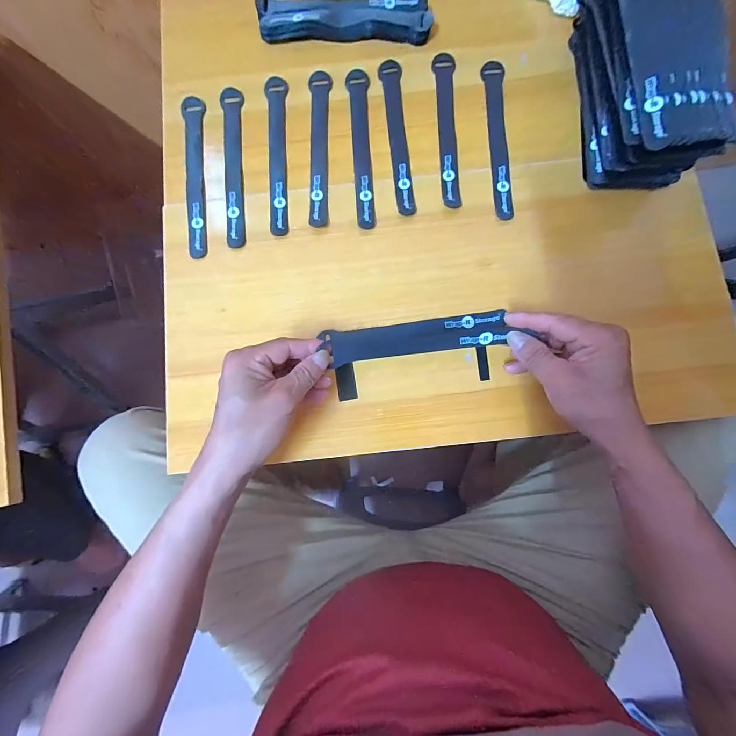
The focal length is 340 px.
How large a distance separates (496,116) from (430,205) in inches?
5.29

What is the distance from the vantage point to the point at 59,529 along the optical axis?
0.878 meters

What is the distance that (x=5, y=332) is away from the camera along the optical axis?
0.381 meters

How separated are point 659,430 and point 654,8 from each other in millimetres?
443

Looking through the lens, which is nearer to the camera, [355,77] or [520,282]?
[520,282]

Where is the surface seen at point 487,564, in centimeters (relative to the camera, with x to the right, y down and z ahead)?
(14.2, 23.3, 40.5)

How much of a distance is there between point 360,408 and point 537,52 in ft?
1.531

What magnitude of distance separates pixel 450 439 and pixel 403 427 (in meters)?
0.047

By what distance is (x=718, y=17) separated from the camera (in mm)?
294

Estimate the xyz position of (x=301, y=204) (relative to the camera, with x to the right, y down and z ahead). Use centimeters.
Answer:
(-7.5, -18.4, 38.5)

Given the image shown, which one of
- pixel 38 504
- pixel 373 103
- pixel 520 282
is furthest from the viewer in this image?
pixel 38 504

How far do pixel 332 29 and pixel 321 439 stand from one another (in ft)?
1.553

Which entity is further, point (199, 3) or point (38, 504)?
point (38, 504)

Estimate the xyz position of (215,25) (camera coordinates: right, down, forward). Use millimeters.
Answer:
(-185, -414, 413)

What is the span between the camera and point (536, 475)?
44.5 cm

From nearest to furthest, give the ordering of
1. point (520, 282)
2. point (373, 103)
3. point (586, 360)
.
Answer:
point (586, 360)
point (520, 282)
point (373, 103)

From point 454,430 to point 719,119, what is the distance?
33.7cm

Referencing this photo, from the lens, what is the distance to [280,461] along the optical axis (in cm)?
34.7

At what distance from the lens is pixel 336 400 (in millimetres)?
352

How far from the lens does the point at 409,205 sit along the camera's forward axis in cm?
37.8

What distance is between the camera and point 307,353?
303mm

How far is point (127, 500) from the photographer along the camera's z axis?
386 millimetres

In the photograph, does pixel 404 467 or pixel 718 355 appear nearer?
pixel 718 355
